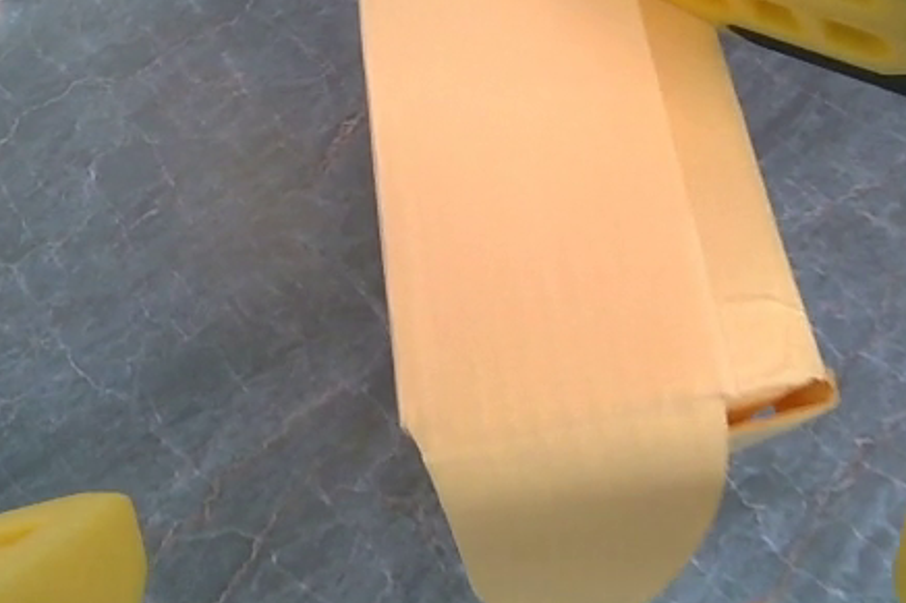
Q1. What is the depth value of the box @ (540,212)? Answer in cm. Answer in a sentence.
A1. I'd say 10.4 cm.

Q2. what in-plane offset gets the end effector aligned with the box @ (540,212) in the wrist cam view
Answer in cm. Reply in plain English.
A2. 0.2 cm right and 2.9 cm up in the gripper's own frame.

